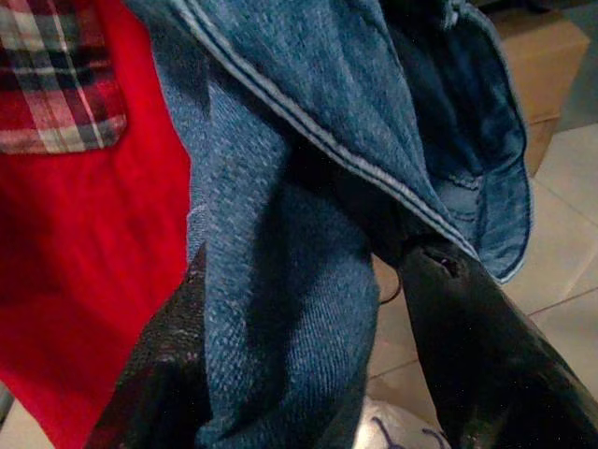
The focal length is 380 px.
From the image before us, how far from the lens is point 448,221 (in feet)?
0.277

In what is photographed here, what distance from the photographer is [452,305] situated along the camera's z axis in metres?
0.071

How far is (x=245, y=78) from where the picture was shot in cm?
6.1

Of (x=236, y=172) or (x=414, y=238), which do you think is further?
(x=414, y=238)

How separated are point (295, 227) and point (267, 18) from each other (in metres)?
0.042

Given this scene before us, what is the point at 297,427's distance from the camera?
0.064 m

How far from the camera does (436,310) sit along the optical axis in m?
0.076

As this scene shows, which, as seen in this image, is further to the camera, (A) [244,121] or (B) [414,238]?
(B) [414,238]

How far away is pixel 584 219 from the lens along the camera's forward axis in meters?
0.932

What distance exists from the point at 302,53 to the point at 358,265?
53 mm

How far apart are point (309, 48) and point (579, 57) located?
105.6 cm

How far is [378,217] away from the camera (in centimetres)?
9.4

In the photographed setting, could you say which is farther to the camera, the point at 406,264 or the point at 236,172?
the point at 406,264

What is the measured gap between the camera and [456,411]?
7.0cm

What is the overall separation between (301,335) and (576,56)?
3.483ft

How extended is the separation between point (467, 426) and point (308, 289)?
3.9 centimetres

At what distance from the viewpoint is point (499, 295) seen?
0.228ft

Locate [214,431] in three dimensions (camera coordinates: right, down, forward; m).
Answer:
(-0.013, 0.032, 0.059)

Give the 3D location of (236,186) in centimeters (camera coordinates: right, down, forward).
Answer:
(-1.0, -0.6, 6.3)

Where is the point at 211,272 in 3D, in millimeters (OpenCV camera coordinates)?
(-14, 8, 61)
